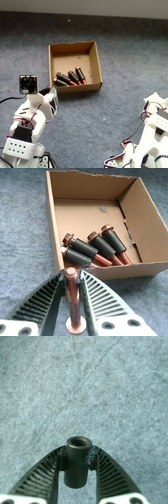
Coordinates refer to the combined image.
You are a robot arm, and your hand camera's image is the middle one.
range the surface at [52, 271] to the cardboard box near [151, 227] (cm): 15.5
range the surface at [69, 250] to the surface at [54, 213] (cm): 5.1
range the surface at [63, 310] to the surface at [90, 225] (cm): 13.5
